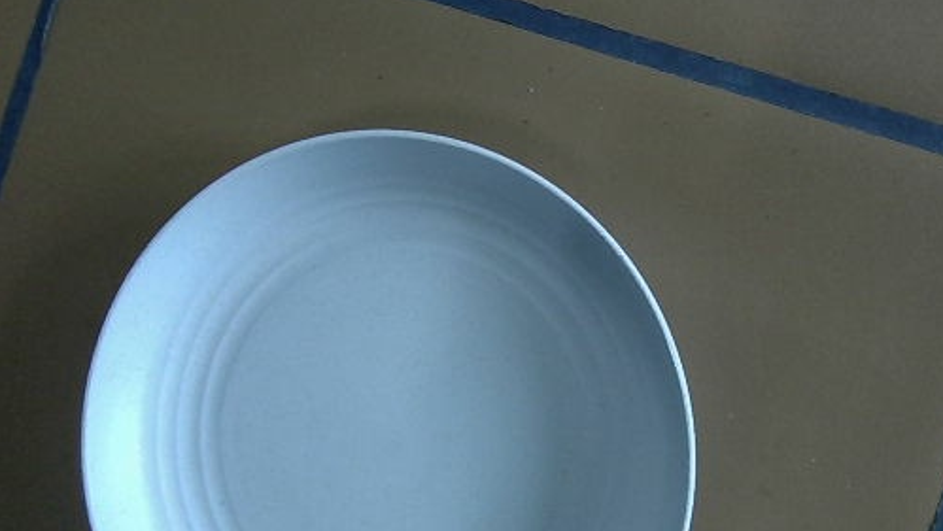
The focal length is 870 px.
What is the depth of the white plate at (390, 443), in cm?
31.5
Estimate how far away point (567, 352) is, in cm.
31.5
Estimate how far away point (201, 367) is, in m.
0.33
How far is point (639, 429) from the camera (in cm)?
30.6
